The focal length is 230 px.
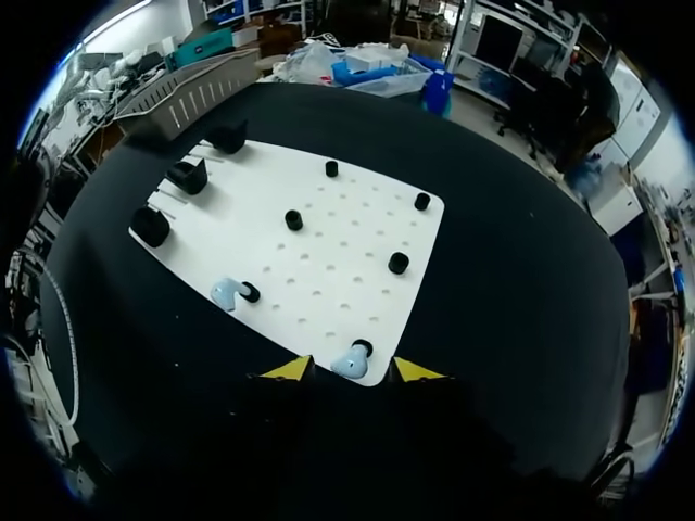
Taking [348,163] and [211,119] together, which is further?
[211,119]

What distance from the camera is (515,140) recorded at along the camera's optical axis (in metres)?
1.58

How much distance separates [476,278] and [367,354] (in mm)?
107

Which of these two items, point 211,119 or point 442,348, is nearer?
point 442,348

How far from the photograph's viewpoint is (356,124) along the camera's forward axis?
9.28 inches

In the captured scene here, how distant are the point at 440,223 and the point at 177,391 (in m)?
0.26

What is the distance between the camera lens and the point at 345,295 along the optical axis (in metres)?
0.15

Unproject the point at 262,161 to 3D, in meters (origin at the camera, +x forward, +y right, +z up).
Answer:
(0.193, -0.088, 0.109)

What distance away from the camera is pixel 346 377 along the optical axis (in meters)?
0.10

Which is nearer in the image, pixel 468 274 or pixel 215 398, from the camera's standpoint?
pixel 215 398

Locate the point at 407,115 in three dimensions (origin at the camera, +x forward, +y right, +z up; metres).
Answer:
(0.252, 0.075, 0.214)

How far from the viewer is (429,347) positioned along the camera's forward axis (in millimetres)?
144

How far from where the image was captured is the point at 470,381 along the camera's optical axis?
134 millimetres

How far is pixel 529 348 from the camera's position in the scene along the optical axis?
0.14 metres

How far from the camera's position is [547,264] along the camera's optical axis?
17.4 cm

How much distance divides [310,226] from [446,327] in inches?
4.87

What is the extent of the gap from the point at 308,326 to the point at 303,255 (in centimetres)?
4.9

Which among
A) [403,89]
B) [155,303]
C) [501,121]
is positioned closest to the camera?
[155,303]

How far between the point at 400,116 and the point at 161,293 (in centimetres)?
33.9

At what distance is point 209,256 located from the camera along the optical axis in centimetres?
15.5

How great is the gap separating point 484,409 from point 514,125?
282.9cm

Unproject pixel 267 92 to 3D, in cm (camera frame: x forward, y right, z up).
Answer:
(28.2, -14.5, 30.8)

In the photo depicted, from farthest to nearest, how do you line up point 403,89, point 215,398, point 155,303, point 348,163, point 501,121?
point 501,121
point 403,89
point 348,163
point 155,303
point 215,398
